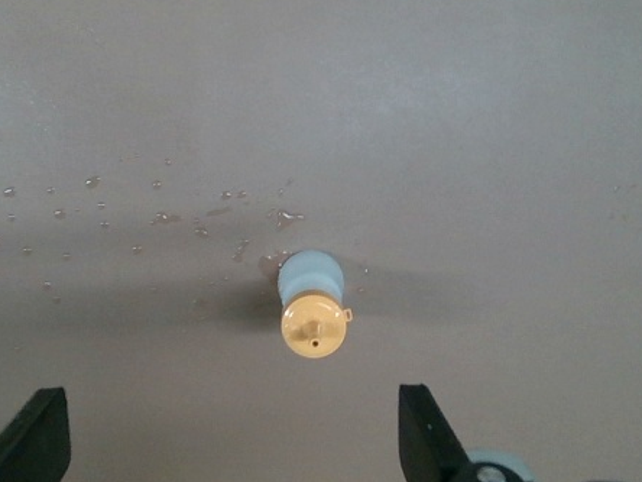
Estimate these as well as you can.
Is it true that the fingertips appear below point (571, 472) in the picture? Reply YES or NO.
NO.
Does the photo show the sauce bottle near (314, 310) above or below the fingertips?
In the photo, the sauce bottle near (314, 310) is above the fingertips.
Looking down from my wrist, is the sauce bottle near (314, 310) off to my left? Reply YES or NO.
NO
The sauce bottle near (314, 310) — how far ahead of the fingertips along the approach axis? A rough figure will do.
About 28 cm along the axis.
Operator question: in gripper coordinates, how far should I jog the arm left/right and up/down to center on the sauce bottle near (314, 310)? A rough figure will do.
Move the gripper 5 cm to the right and 7 cm down.
